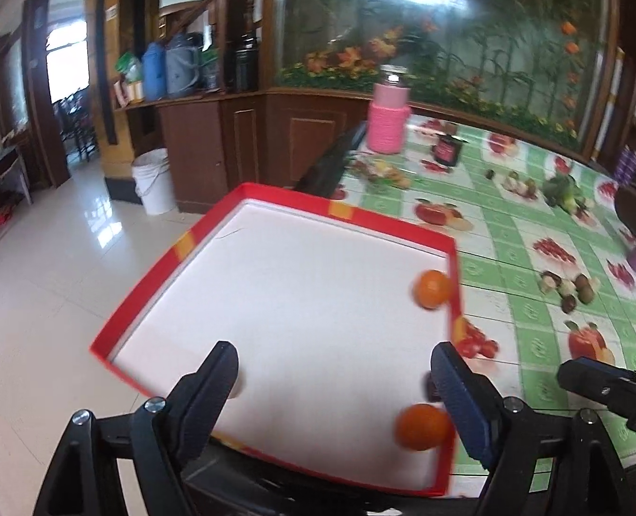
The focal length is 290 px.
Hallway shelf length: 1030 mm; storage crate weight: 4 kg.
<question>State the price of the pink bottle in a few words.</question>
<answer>Can't tell from the photo.</answer>
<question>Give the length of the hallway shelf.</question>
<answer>The hallway shelf is 1030 mm long.</answer>
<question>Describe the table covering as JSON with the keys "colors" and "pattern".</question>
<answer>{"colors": ["green", "white"], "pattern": "checked with printed fruit"}</answer>
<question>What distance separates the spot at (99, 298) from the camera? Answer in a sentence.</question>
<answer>From the viewpoint of this photo, the spot at (99, 298) is 1163 millimeters away.</answer>
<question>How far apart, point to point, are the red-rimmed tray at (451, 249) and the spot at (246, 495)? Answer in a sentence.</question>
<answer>Going straight from the red-rimmed tray at (451, 249) to the spot at (246, 495) covers 299 millimeters.</answer>
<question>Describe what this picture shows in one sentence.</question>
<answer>A robot gripper's black fingers reach over a white, red-rimmed tray holding round orange objects, on a table with a green and white fruit-patterned cloth in a tiled room.</answer>
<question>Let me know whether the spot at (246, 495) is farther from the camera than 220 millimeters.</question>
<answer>Nope.</answer>
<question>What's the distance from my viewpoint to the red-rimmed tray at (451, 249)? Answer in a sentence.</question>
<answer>The distance from the camera to the red-rimmed tray at (451, 249) comes out to 298 millimeters.</answer>
